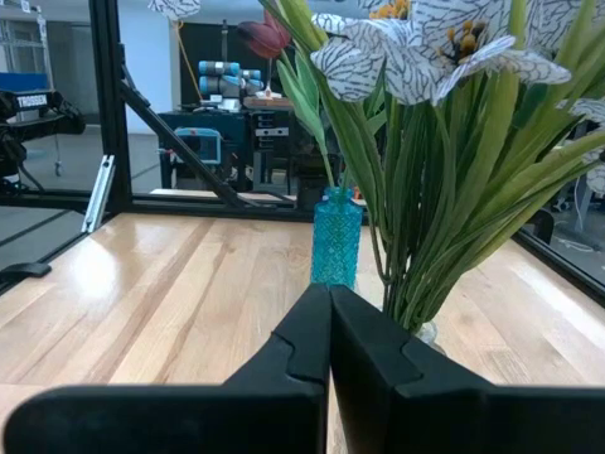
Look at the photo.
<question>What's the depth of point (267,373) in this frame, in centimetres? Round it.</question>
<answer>6 centimetres</answer>
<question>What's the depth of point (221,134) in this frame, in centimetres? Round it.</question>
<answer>269 centimetres</answer>
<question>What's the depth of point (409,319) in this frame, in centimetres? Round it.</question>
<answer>16 centimetres</answer>
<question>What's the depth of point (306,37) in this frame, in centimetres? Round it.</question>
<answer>12 centimetres</answer>
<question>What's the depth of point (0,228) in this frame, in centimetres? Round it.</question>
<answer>290 centimetres</answer>
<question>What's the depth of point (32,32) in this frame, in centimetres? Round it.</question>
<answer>381 centimetres</answer>
